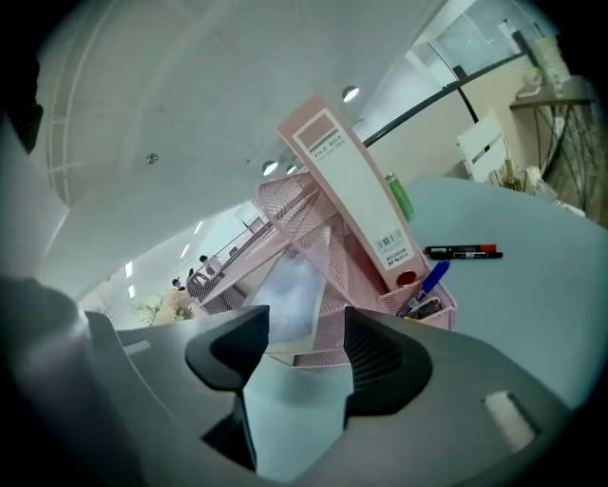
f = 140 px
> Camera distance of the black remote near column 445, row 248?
I don't see the black remote anywhere in the frame.
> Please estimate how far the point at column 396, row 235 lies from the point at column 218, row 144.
411.4 centimeters
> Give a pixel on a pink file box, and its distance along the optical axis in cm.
column 355, row 190, 13.5 centimeters
